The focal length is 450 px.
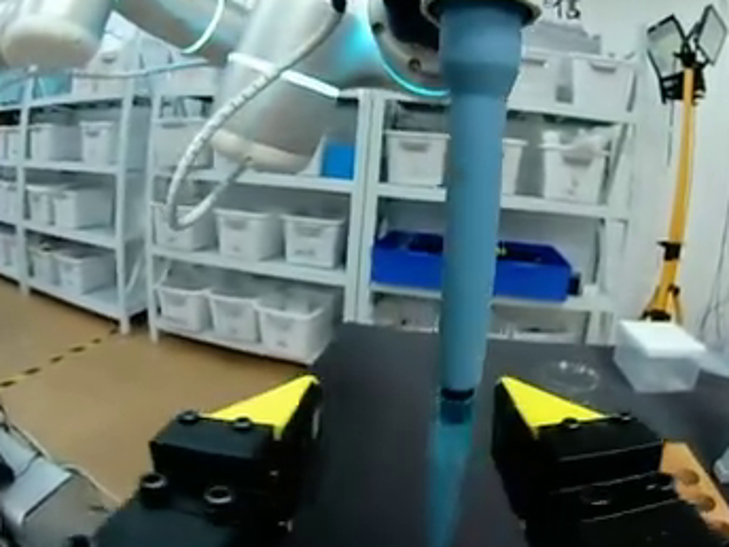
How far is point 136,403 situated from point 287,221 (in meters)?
1.08

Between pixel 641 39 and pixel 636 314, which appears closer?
pixel 641 39

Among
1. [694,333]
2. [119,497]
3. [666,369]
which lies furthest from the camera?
[694,333]

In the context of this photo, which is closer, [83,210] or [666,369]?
[666,369]

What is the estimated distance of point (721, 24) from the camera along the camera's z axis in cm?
116.7

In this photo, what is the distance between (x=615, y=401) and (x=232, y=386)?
1.77 m

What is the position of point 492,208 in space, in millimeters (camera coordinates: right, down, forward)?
(24, -12, 81)

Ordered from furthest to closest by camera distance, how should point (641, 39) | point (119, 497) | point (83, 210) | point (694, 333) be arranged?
1. point (83, 210)
2. point (694, 333)
3. point (641, 39)
4. point (119, 497)

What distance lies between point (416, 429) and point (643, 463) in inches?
15.87

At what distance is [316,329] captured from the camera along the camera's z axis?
2.13 m

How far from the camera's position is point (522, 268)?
1729mm

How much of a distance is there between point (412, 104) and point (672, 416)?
2.00 meters

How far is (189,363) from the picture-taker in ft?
6.95

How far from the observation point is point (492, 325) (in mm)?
2105

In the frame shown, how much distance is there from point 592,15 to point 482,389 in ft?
7.66

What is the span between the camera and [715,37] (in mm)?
1203

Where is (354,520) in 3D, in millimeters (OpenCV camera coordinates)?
(-12, 195, 315)

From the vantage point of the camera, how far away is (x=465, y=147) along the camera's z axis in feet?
0.26

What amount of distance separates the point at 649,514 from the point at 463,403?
47 mm

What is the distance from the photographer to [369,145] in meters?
1.85

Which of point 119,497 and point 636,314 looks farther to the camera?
point 636,314

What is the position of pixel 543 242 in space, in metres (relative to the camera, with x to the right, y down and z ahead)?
(0.962, -0.154, 2.277)

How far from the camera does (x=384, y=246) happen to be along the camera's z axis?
6.708ft
